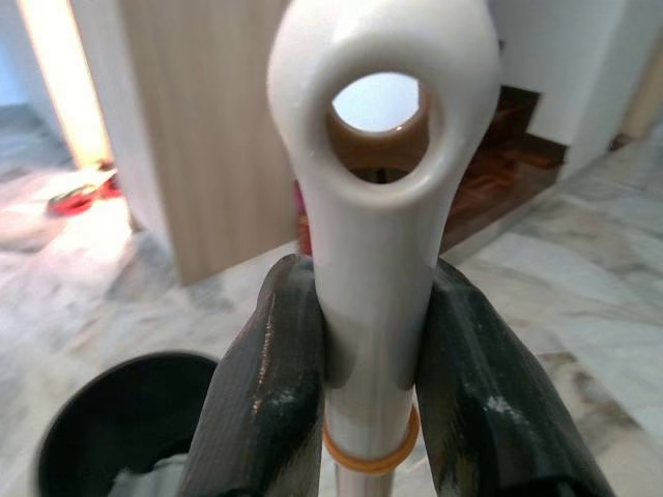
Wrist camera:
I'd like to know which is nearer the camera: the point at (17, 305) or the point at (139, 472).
The point at (139, 472)
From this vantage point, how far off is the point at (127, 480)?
Roughly 73.3 centimeters
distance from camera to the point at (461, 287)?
Roughly 7.6 centimeters
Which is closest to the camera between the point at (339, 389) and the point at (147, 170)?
The point at (339, 389)
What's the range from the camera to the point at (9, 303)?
Roughly 113.4 centimeters
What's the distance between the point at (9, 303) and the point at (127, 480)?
Roughly 70.3 centimeters
